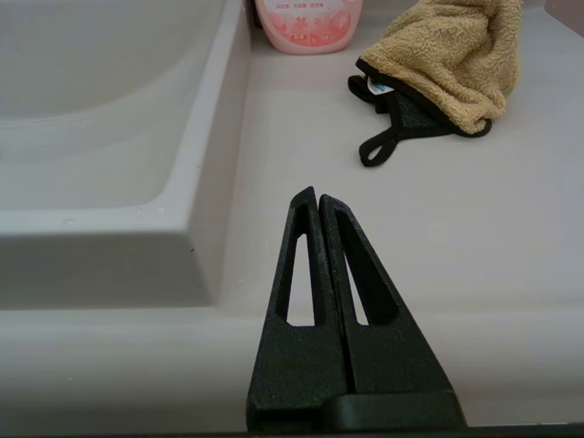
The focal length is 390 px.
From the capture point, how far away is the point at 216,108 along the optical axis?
25.1 centimetres

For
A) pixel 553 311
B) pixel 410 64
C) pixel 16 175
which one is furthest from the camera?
pixel 16 175

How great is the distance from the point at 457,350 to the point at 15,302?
0.223 metres

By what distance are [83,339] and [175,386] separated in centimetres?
5.3

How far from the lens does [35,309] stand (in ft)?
0.672

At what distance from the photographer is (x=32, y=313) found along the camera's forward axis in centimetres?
20.3

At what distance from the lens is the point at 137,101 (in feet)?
1.318

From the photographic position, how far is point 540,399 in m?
0.186

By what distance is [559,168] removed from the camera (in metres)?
0.285

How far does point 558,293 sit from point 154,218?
21.5 cm

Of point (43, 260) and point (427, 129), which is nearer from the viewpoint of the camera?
point (43, 260)

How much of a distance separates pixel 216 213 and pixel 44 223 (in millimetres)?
86

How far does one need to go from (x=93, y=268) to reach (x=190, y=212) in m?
0.054

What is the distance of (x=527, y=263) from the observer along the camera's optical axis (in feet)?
0.744

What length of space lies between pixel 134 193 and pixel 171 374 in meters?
0.167

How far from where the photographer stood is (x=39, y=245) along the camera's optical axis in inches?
6.93

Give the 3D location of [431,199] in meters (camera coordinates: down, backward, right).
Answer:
(-0.013, -0.265, 0.094)

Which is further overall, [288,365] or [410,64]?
[410,64]

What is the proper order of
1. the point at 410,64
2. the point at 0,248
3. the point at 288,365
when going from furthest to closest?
the point at 410,64
the point at 0,248
the point at 288,365

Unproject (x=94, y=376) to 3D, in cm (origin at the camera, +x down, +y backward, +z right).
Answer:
(7.4, -18.3, -9.3)

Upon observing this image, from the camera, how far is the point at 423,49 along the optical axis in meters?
0.298

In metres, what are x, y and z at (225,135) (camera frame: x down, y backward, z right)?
(-0.057, -0.269, -0.046)
